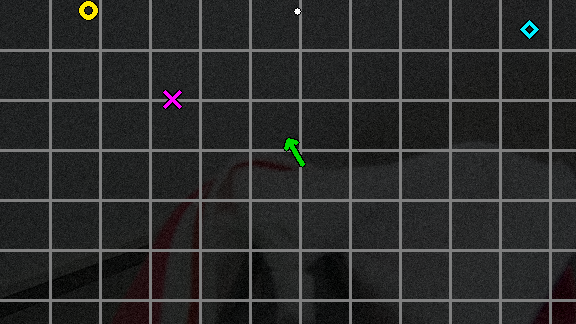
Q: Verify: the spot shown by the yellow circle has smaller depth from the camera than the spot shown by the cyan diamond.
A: yes
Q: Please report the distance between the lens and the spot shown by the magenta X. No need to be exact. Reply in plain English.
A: The range from the camera to the spot shown by the magenta X is 0.64 m.
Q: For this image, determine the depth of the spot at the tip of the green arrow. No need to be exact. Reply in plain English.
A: From the viewpoint of this photo, the spot at the tip of the green arrow is 0.83 m away.
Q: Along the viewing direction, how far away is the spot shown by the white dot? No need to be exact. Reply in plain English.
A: Measured from the camera, the spot shown by the white dot is 0.70 m away.
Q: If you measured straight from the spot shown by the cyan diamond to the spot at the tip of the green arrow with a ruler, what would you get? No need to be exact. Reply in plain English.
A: Going straight from the spot shown by the cyan diamond to the spot at the tip of the green arrow covers 0.78 m.
